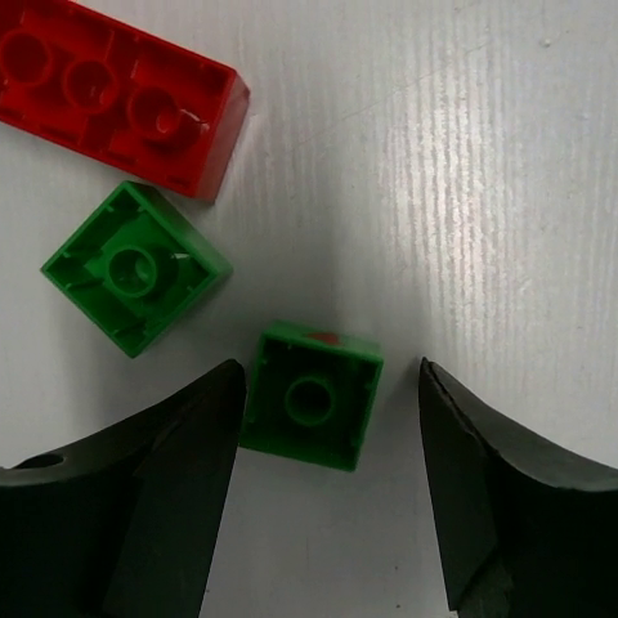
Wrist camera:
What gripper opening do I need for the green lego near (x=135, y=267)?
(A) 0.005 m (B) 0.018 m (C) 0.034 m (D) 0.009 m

C

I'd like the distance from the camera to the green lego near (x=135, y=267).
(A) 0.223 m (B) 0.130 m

B

